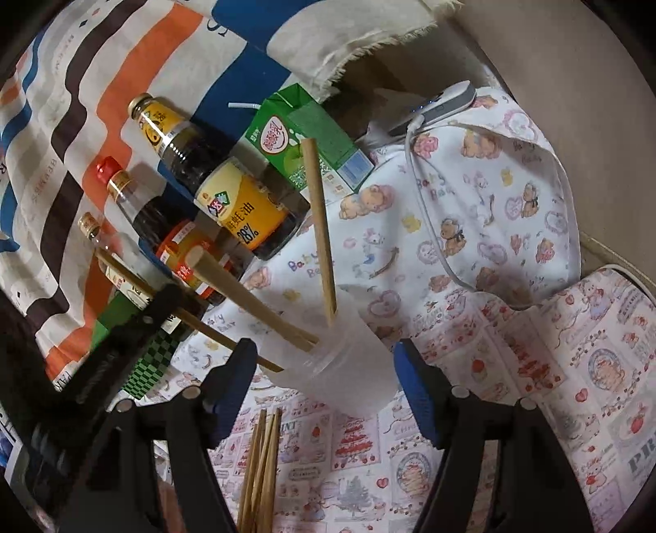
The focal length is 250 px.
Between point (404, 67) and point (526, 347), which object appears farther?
point (404, 67)

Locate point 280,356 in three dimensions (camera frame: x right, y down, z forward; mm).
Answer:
(-38, 67, 199)

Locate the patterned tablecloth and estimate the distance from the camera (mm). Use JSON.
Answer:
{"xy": [492, 246], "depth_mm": 195}

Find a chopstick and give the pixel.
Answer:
(213, 332)

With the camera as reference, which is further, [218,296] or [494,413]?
[218,296]

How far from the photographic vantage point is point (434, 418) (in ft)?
0.217

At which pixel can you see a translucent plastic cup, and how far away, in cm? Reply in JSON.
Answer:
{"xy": [345, 369], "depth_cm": 17.4}

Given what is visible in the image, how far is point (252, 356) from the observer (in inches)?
4.14

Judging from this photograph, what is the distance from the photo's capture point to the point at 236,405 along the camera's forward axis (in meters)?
0.082

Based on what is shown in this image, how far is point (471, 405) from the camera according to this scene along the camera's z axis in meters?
0.065

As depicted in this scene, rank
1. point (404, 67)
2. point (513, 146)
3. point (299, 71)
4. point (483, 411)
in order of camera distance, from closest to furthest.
point (483, 411), point (299, 71), point (513, 146), point (404, 67)

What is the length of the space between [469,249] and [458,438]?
0.671 feet

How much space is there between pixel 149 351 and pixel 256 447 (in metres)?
0.202

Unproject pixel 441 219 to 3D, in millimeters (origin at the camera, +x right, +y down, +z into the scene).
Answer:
(103, -51, 204)

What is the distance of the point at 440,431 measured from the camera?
6.2cm

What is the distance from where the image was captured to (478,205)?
17.6 cm

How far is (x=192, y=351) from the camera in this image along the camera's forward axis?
0.287 m

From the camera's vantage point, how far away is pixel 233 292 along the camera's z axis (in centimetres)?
9.6

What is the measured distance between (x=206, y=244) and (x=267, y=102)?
17.8cm

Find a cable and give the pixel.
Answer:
[411,147]
